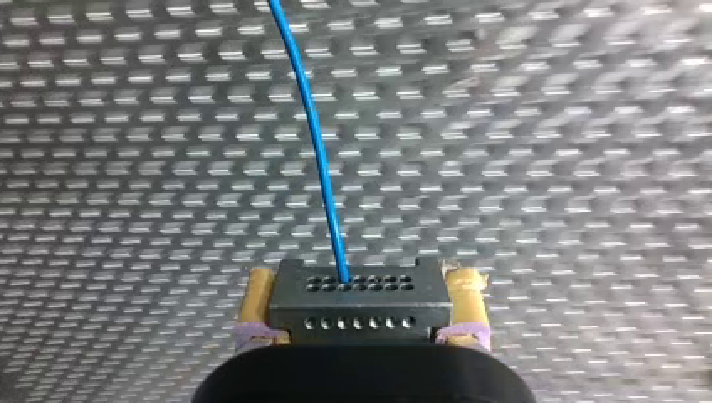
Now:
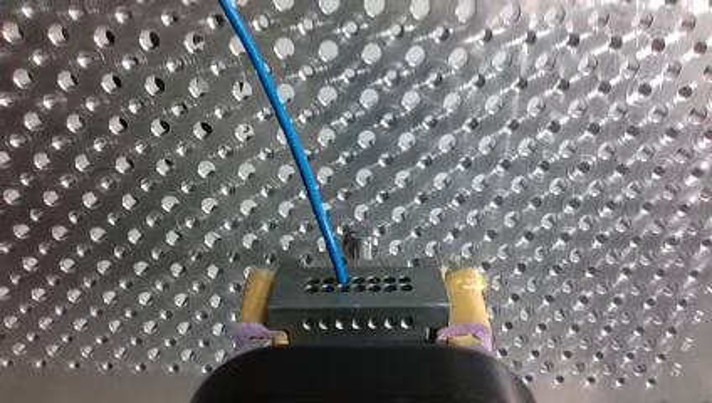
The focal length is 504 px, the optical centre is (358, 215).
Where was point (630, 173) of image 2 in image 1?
out of view
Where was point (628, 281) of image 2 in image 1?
out of view
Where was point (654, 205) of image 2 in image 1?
out of view
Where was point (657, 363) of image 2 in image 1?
out of view
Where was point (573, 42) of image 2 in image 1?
out of view
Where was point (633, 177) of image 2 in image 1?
out of view
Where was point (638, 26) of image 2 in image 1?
out of view
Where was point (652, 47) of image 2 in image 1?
out of view
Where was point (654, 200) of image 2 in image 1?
out of view
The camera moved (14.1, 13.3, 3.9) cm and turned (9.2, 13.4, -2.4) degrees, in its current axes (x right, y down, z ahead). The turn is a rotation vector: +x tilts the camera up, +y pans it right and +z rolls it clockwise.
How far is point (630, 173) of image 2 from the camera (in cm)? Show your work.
In image 1: out of view, so can't triangulate
Estimated depth ≈ 26.0 cm
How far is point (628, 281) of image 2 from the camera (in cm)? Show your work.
In image 1: out of view, so can't triangulate
Estimated depth ≈ 28.8 cm
